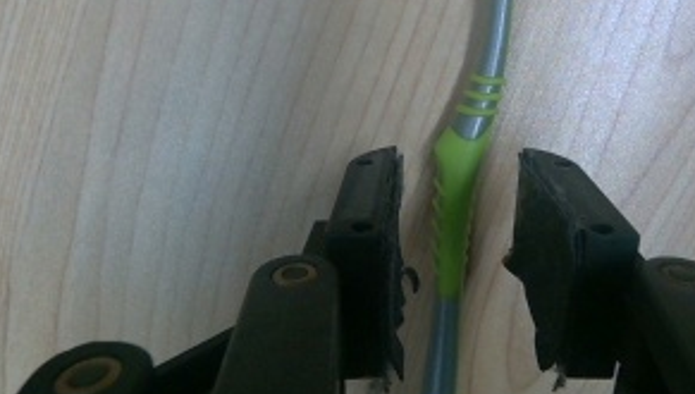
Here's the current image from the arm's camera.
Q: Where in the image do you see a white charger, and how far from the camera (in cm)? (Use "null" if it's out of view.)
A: null
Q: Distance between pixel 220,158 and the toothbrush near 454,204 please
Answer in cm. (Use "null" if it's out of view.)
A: 5.7 cm
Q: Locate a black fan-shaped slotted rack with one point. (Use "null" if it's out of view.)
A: null
